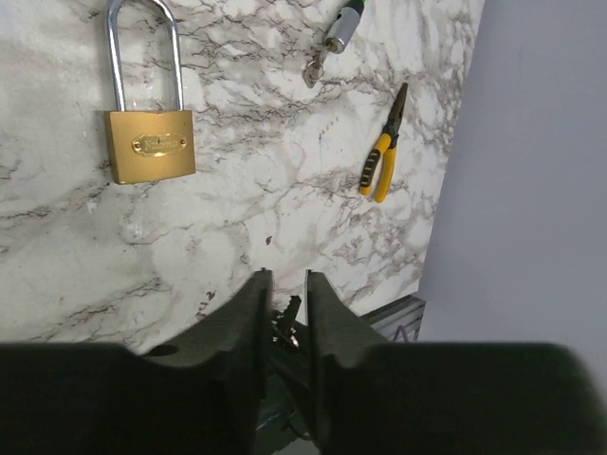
Question: What depth would a depth sensor at the camera report for the point at (x=334, y=101)? No need to be exact. Use a full sentence.
Answer: The estimated depth of the point at (x=334, y=101) from the camera is 0.40 m.

Question: ok so the point at (x=244, y=280) and the point at (x=219, y=352), which one is further away from the camera in this shot
Use a full sentence.
Answer: Of the point at (x=244, y=280) and the point at (x=219, y=352), the one farther from the camera is the point at (x=244, y=280).

Question: Please estimate how far the point at (x=244, y=280) lies from the point at (x=280, y=90). No need to be exact. Use a full sentence.
Answer: The direct distance between the point at (x=244, y=280) and the point at (x=280, y=90) works out to 0.18 m.

Question: Order the point at (x=146, y=146) and the point at (x=220, y=326) by distance to the camera: which is closest? Use a full sentence.
Answer: In the comparison between the point at (x=146, y=146) and the point at (x=220, y=326), the closer to the camera is the point at (x=220, y=326).

Question: If I drew a straight line from the point at (x=334, y=101) to the point at (x=205, y=218), how long would it be? No need to be exact. Use a full sentence.
Answer: A string stretched from the point at (x=334, y=101) to the point at (x=205, y=218) would measure 0.19 m.

Question: What distance is the point at (x=205, y=218) from the camera at? No need to be exact. Tell me briefly.
Answer: The point at (x=205, y=218) is at a depth of 0.31 m.

